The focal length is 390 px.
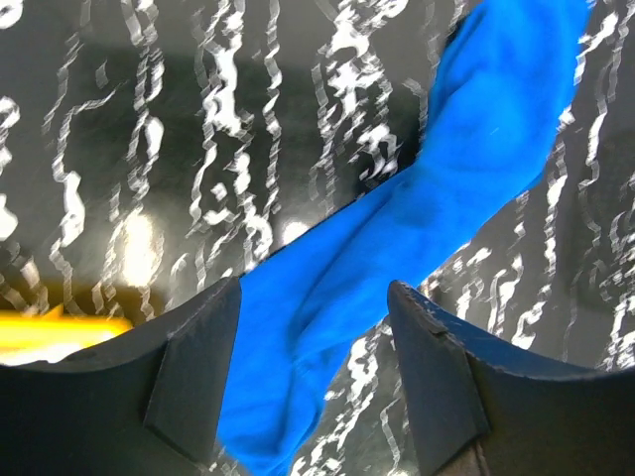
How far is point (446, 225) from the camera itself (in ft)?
1.01

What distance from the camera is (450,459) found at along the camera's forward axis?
0.261 ft

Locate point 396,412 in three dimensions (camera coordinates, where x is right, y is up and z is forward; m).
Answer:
(0.075, -0.165, 0.372)

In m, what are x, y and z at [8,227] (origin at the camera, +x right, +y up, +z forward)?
(-0.232, 0.010, 0.285)

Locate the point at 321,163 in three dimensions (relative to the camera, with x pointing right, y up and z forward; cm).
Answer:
(0.2, 6.6, 32.7)

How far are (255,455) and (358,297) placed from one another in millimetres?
170

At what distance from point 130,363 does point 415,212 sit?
27.1 centimetres

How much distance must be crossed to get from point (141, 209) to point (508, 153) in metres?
0.29

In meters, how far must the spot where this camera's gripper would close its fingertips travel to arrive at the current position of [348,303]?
0.17

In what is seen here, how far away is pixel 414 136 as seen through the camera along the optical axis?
1.117ft

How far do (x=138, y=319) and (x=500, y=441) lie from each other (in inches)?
12.14

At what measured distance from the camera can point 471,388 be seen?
0.226ft

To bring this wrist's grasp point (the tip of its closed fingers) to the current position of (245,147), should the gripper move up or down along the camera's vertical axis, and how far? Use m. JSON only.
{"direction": "up", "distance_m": 0.096}

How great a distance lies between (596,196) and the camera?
0.39m

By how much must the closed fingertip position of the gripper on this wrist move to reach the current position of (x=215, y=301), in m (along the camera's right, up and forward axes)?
(-0.029, 0.001, -0.035)

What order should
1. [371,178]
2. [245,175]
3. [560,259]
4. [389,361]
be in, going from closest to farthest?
[245,175], [371,178], [389,361], [560,259]

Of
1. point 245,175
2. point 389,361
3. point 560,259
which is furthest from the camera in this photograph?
point 560,259

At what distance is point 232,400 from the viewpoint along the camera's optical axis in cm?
33.4

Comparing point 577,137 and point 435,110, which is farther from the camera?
point 577,137

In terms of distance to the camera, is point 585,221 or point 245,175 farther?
point 585,221

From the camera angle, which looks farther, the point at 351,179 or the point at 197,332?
the point at 351,179

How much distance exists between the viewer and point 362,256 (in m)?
0.32

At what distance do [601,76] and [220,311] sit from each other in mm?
436

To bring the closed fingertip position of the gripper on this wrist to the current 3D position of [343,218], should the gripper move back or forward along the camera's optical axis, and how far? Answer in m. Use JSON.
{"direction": "forward", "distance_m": 0.179}

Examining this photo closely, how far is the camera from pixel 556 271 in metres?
0.39

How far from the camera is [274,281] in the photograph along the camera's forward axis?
0.32 metres

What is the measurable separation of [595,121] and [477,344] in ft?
1.32
